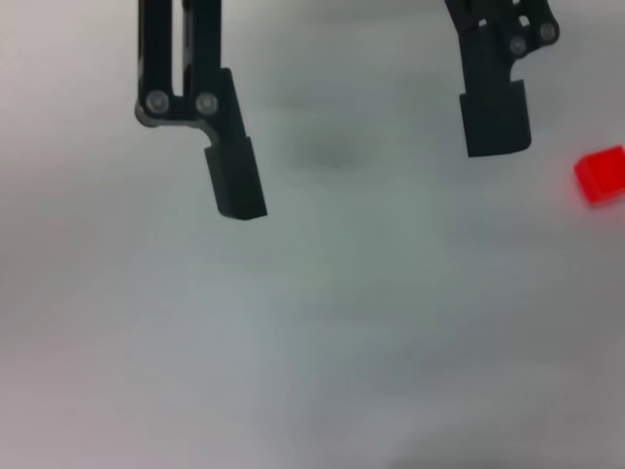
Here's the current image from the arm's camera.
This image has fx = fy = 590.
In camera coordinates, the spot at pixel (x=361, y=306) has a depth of 21 centimetres.
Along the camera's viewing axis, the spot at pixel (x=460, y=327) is 21 centimetres out.
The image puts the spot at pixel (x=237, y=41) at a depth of 25 centimetres.
